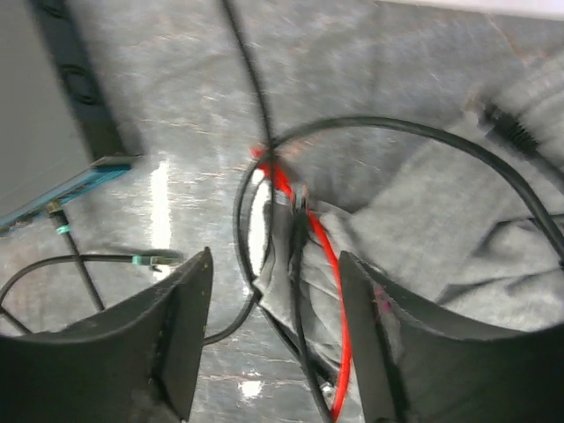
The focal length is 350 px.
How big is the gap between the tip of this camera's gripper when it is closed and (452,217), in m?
0.110

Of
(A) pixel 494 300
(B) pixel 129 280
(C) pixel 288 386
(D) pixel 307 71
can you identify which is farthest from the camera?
(B) pixel 129 280

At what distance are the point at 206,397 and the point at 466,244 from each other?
0.282 metres

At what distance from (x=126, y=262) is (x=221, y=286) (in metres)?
0.103

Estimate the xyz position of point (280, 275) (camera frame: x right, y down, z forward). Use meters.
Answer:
(0.000, 0.045, 0.249)

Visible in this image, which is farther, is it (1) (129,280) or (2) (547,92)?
(1) (129,280)

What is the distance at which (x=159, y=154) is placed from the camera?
1.005 feet

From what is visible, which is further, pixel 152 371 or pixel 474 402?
pixel 152 371

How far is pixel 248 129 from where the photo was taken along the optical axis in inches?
10.72

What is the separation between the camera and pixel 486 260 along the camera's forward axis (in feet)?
0.612

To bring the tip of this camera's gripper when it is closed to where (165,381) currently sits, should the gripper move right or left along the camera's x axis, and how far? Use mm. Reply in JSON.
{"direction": "left", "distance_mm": 28}

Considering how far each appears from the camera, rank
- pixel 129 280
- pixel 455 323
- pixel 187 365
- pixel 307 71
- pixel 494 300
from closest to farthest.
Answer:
pixel 455 323 → pixel 187 365 → pixel 494 300 → pixel 307 71 → pixel 129 280

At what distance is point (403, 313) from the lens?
83 mm

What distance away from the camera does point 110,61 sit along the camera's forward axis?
30.8 cm

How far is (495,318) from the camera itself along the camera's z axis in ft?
0.609

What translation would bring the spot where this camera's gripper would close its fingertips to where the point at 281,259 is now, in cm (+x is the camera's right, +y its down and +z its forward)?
(0.3, 1.3, 10.1)

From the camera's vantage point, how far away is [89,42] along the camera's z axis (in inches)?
12.31

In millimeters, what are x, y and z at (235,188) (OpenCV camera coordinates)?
(-37, -20, 285)

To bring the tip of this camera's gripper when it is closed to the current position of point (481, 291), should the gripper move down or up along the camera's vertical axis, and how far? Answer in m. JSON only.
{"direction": "down", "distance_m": 0.022}

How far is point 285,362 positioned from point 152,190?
7.63 inches

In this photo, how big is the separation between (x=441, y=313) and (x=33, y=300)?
47.1cm

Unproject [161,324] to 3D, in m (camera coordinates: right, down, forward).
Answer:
(-0.030, 0.028, 0.086)

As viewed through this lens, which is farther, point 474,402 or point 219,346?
point 219,346

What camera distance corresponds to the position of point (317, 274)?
0.236m

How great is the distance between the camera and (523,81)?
0.638 feet

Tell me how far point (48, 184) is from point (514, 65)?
1.191 feet

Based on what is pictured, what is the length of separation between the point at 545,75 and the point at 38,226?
1.536ft
